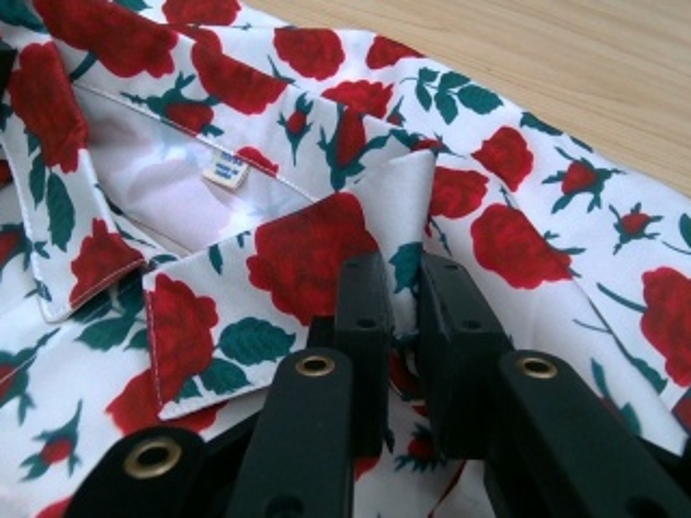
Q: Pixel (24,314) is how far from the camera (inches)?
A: 5.7 inches.
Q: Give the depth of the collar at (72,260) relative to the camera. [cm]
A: 14.3 centimetres.
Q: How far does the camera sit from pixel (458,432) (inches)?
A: 3.0 inches.
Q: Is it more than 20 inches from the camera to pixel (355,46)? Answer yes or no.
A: No.
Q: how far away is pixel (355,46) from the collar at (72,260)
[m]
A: 0.146 metres.
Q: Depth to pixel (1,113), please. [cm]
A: 14.8 centimetres.
